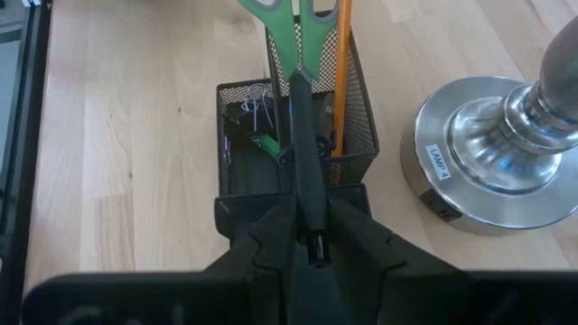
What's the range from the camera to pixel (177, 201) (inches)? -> ~10.1 in.
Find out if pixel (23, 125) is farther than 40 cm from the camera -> Nope.
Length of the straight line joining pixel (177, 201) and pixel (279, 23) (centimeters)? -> ~18.0 cm.
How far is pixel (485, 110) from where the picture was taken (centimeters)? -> ~21.1 cm.
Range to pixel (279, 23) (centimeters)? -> ~13.9 cm.
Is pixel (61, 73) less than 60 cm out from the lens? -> Yep.
